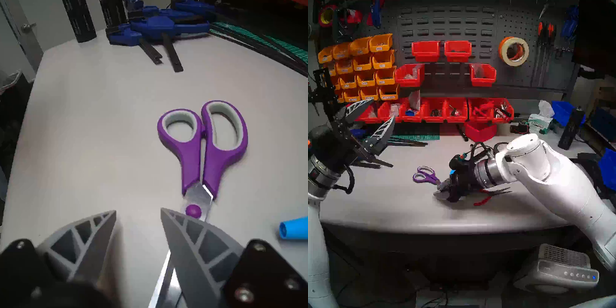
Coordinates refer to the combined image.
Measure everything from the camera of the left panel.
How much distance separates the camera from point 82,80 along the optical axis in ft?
1.037

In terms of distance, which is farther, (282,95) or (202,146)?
(282,95)

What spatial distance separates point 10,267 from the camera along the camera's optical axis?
52 mm

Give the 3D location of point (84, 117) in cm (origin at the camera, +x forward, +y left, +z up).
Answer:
(22.6, 8.8, 4.8)

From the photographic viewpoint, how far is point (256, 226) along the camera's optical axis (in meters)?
0.108

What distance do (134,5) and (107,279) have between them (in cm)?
74.7

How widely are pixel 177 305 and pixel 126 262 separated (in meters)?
0.038

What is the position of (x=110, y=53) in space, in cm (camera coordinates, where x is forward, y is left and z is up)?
(39.6, 9.6, 22.7)

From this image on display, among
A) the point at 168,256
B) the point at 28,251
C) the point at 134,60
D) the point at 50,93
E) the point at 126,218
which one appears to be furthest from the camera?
the point at 134,60

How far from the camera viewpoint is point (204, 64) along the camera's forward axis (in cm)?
27.4

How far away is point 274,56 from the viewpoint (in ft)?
0.839

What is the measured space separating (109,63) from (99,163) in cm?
26.6

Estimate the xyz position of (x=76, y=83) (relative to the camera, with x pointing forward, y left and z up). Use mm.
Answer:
(309, 135, 125)

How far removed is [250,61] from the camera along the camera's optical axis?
10.31 inches

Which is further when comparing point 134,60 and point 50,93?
point 134,60

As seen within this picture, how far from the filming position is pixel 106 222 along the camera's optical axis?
0.096 m

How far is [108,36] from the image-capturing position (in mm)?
439

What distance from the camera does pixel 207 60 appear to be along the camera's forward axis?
0.932 ft

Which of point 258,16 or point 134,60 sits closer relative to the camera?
point 134,60

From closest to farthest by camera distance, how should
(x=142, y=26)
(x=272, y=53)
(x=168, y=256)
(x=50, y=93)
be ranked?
1. (x=168, y=256)
2. (x=272, y=53)
3. (x=50, y=93)
4. (x=142, y=26)

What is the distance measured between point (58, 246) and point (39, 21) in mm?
2299

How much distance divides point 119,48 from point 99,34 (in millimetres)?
242

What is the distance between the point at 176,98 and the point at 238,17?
44.6 centimetres
